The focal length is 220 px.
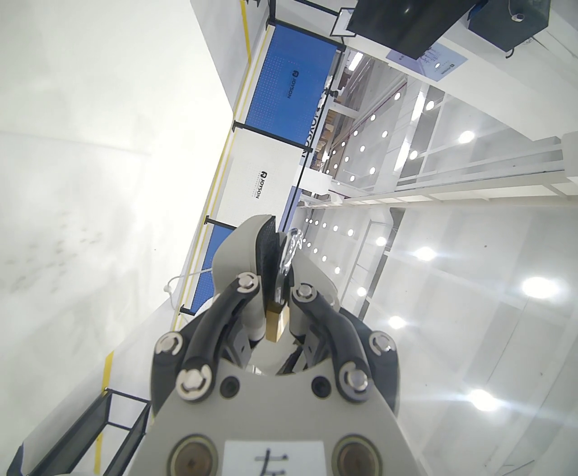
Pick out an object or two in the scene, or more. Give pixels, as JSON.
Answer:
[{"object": "lock", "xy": [276, 323]}]

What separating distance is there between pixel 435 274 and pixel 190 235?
5.71 m

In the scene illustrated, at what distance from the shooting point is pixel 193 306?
11.458 ft

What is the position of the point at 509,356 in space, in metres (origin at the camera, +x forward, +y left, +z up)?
(3.535, -4.140, -2.157)

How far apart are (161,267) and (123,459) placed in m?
2.06

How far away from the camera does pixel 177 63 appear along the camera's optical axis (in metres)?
0.29

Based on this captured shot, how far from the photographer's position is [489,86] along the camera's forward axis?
8.362 feet

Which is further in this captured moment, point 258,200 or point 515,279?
point 515,279

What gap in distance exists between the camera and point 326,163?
318.92 inches

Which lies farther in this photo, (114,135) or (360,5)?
(360,5)

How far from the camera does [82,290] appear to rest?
0.26 metres

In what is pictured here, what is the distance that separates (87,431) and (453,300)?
235.22 inches

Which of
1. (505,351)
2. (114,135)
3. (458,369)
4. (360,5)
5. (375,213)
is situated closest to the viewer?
(114,135)

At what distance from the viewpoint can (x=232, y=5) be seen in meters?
1.73

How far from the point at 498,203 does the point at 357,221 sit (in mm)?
3532

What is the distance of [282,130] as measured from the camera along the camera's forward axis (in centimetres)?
320.8

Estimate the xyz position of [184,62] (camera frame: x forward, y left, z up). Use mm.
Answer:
(302, 143, 259)

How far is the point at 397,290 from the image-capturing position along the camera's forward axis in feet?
18.27
